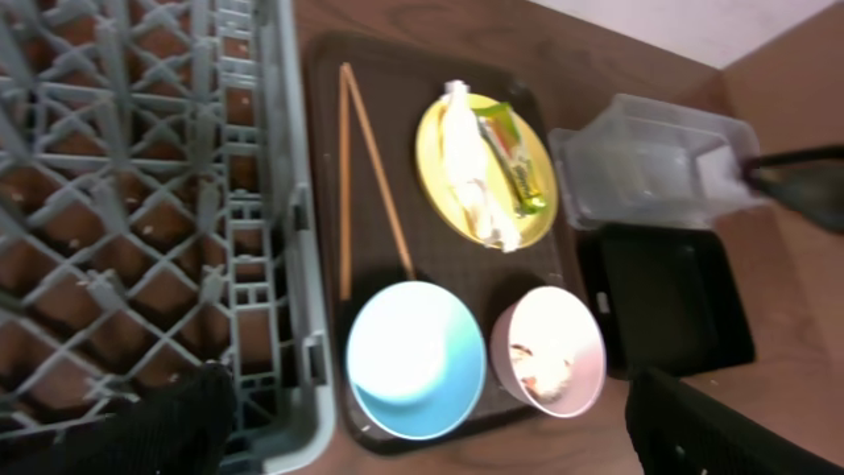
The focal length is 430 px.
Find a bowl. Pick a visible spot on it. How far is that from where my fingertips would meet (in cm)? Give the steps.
Where the fingertips would meet: at (421, 389), depth ≈ 9.5 cm
Bowl: at (414, 350), depth ≈ 37.8 cm
Forward = object depth - fingertip depth = 37.8 - 9.5 = 28.3 cm
Right of the fingertips ≈ -0.8 cm
Down from the fingertips ≈ 6.5 cm
Straight-line distance = √(forward² + right² + down²) = √(28.3² + (-0.8)² + 6.5²) = 29.0 cm
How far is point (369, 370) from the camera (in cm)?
35.5
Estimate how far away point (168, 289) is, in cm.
30.3
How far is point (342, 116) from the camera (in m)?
0.417
